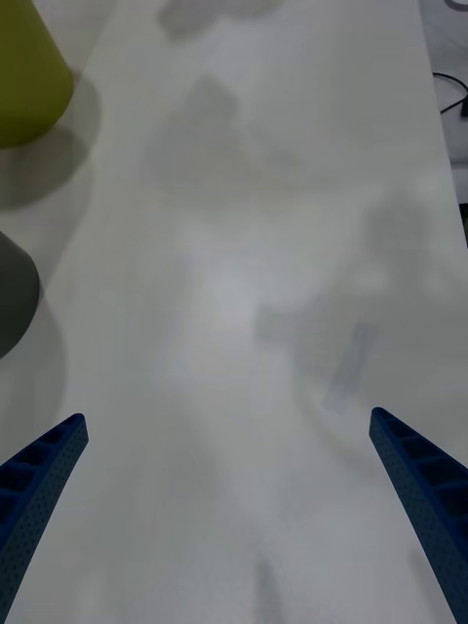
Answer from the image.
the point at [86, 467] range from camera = 13.8 inches
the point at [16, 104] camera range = 17.6 inches
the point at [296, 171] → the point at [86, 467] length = 14.1 inches
